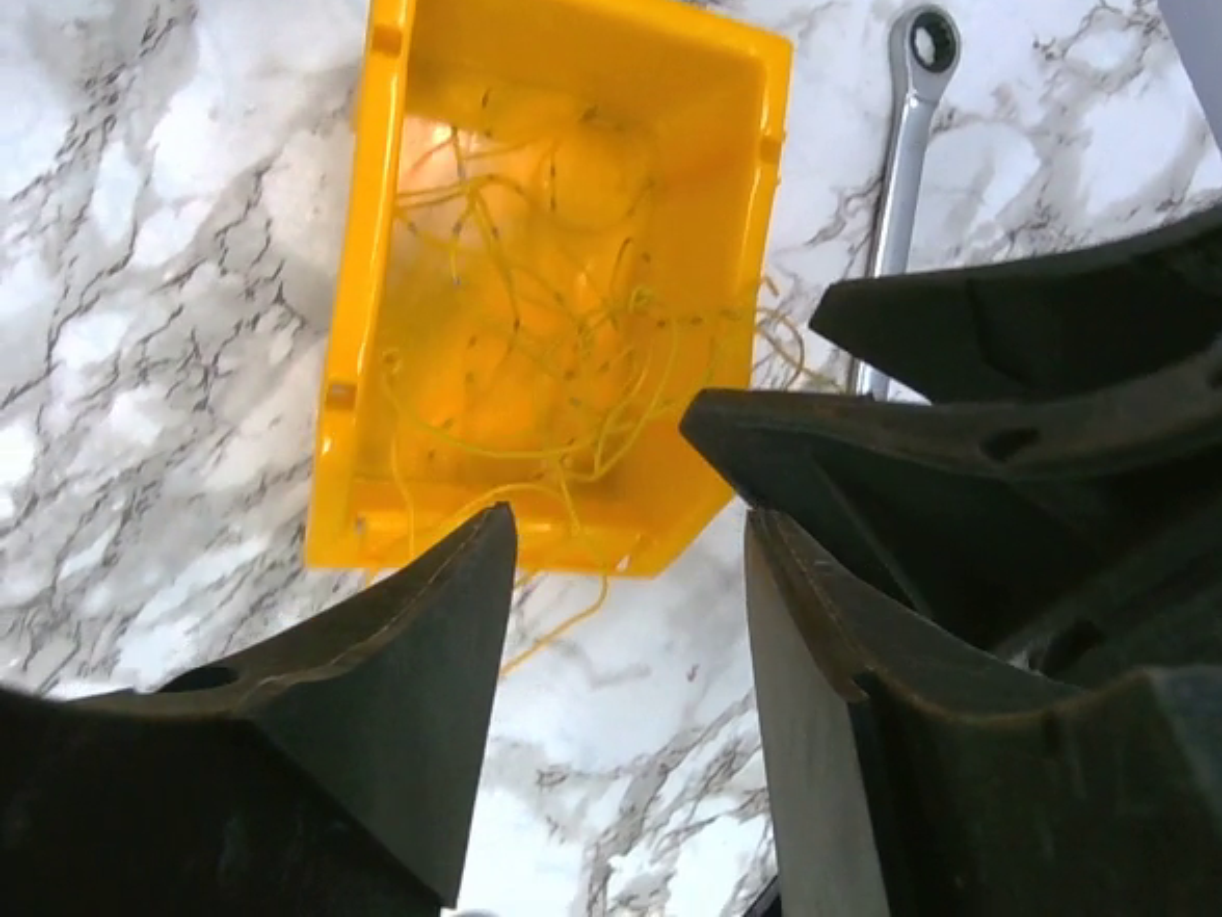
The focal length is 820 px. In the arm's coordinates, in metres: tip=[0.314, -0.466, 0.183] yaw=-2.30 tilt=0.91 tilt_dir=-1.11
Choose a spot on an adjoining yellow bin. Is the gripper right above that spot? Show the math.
Adjoining yellow bin: pixel (570, 127)
Spot straight below the gripper: (462, 459)
Gap right in the picture ≈ 0.039 m
Gap up in the picture ≈ 0.119 m
Picture right, in the arm's axes = (cos(yaw), sin(yaw)) = (cos(-2.30), sin(-2.30)) = (-0.666, -0.746)
Picture up, in the arm's axes = (-sin(yaw), cos(yaw)) = (0.746, -0.666)
Move = gap right * picture right + gap up * picture up = 0.039 * (-0.666, -0.746) + 0.119 * (0.746, -0.666) = (0.063, -0.108) m
Goal = tip + move = (0.314, -0.466) + (0.063, -0.108) = (0.377, -0.574) m
Length of the move = sqrt(0.063^2 + (-0.108)^2) = 0.125 m
Lined up (within 0.02 m)? 0.125 >= 0.02, so no
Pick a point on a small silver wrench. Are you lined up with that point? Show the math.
Small silver wrench: pixel (925, 38)
Spot straight below the gripper: (462, 459)
Gap right in the picture ≈ 0.205 m
Gap up in the picture ≈ 0.180 m
Picture right, in the arm's axes = (cos(yaw), sin(yaw)) = (cos(-2.30), sin(-2.30)) = (-0.666, -0.746)
Picture up, in the arm's axes = (-sin(yaw), cos(yaw)) = (0.746, -0.666)
Move = gap right * picture right + gap up * picture up = 0.205 * (-0.666, -0.746) + 0.180 * (0.746, -0.666) = (-0.002, -0.273) m
Goal = tip + move = (0.314, -0.466) + (-0.002, -0.273) = (0.312, -0.739) m
Length of the move = sqrt((-0.002)^2 + (-0.273)^2) = 0.273 m
Lined up (within 0.02 m)? 0.273 >= 0.02, so no
